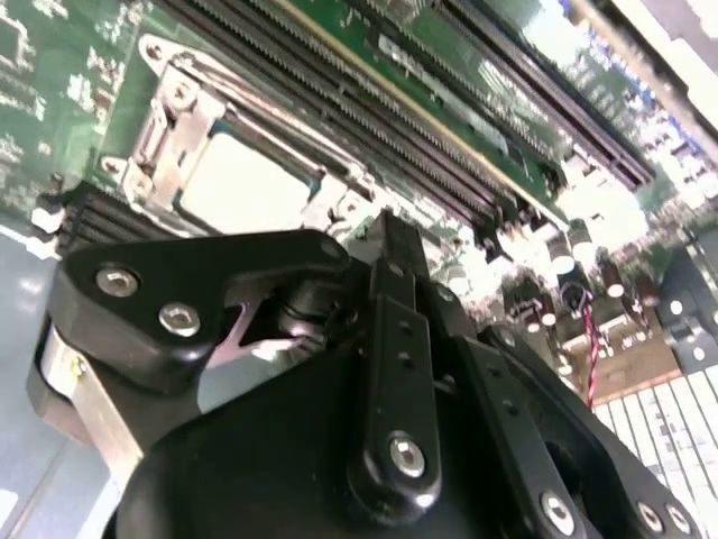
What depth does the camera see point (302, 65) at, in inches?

5.3 in

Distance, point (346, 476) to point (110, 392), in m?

0.038 m

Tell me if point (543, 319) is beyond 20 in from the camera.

no

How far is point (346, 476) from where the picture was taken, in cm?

6.3 cm

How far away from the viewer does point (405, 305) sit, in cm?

10.3 cm

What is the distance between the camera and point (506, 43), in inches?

4.6 in

